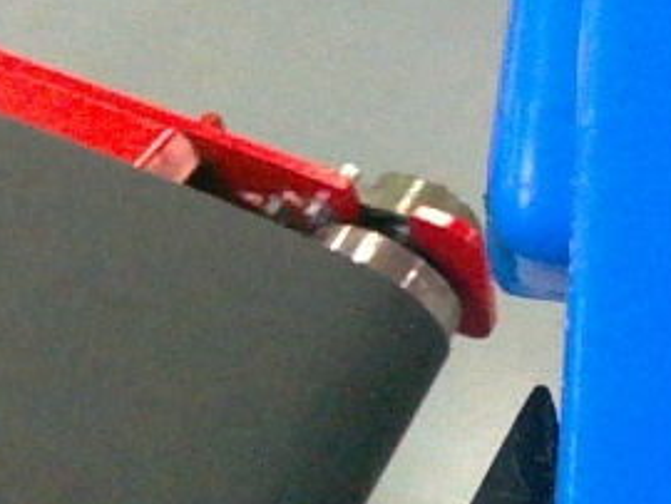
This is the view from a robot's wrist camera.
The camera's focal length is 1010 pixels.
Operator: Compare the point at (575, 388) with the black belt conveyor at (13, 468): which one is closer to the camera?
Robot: the point at (575, 388)
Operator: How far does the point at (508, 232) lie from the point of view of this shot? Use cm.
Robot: 7.5 centimeters
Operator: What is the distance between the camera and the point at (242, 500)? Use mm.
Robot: 401 millimeters
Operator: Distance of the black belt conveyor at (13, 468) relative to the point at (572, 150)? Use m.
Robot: 0.383 meters
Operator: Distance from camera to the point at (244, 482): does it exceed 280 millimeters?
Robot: yes
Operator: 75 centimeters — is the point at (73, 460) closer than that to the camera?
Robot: yes
